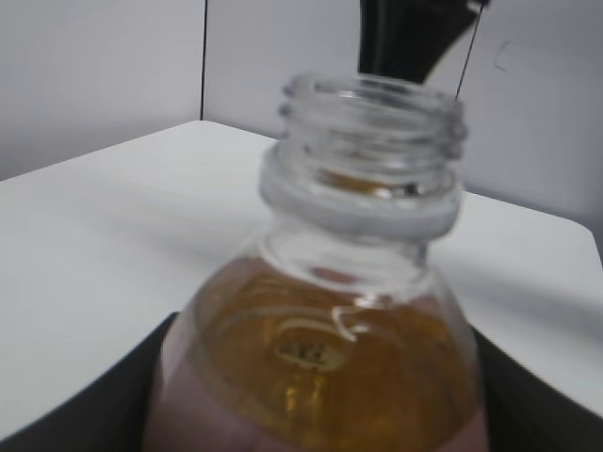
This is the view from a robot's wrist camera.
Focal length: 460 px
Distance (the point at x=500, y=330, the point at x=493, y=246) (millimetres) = 132
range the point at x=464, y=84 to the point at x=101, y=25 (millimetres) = 403
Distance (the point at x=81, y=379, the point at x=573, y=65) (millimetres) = 515
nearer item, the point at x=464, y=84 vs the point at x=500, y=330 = point at x=500, y=330
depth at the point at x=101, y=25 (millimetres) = 501
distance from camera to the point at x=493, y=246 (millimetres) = 434
